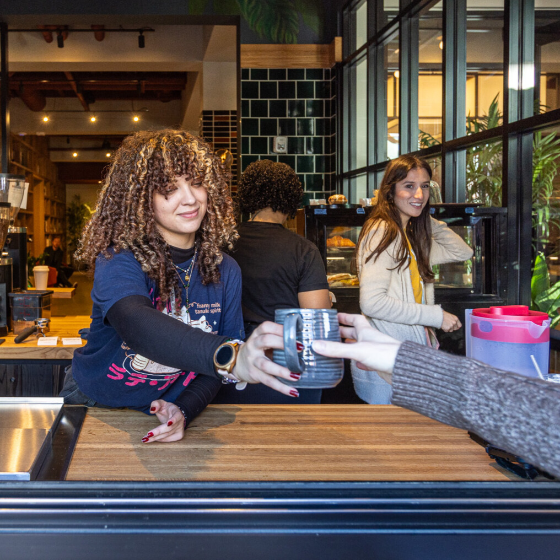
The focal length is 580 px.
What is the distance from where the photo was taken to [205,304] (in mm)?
1470

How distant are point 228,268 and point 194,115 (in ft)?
29.0

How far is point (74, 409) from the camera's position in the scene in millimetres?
1444

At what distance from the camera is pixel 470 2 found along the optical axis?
327 centimetres

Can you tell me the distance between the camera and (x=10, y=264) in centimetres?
288

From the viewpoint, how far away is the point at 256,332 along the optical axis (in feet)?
2.76

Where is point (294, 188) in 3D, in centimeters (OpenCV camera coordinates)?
(6, -40, 251)

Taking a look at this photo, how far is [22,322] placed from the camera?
9.38 ft

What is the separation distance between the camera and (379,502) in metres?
0.86

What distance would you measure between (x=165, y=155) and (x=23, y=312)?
1.85 m

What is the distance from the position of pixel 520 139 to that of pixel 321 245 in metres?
1.13

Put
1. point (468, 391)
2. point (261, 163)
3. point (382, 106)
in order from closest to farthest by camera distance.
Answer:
point (468, 391) < point (261, 163) < point (382, 106)

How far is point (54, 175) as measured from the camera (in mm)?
15406

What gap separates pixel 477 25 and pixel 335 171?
235cm

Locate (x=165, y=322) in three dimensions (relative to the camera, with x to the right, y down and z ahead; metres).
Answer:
(-0.21, 0.08, 1.05)

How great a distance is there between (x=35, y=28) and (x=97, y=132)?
4921 mm

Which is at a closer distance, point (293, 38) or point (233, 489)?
point (233, 489)

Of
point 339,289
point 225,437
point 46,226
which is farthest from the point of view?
point 46,226

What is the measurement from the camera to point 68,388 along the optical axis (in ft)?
4.97

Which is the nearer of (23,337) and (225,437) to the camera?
(225,437)

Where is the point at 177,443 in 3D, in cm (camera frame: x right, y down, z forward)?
(-22, 35, 123)

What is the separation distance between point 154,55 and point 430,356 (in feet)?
24.4
